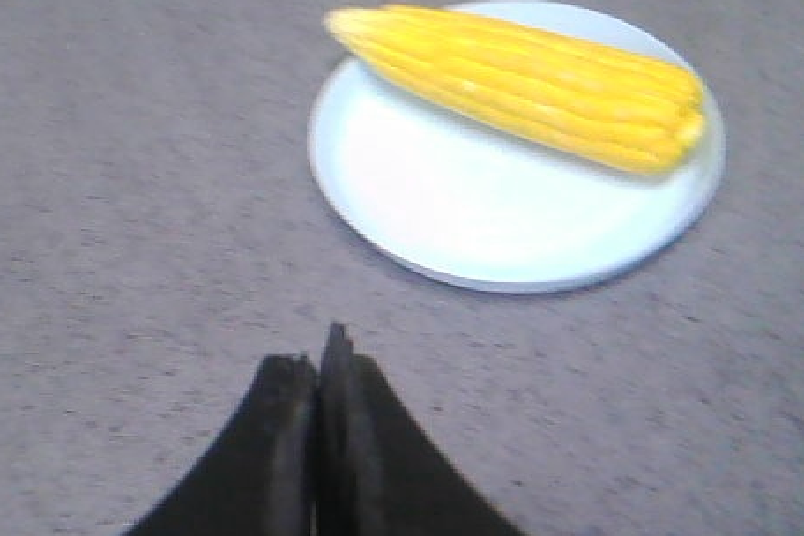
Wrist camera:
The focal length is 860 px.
Tell me how wide the corn is. In inches, please. A rough figure will do. Reply in plain English.
Probably around 2 inches.
Estimate the camera's range to the corn. In inches, please. A rough figure will do. Reply in plain English.
Approximately 14 inches.
How long is the corn, measured along its longest visible side? In inches, please. A rough figure will do. Reply in plain English.
Around 7 inches long.
Distance of the corn seen at (621, 110) relative to the plate seen at (483, 208)? In inches, please. A rough figure will do. Reply in plain English.
Around 3 inches, point to point.
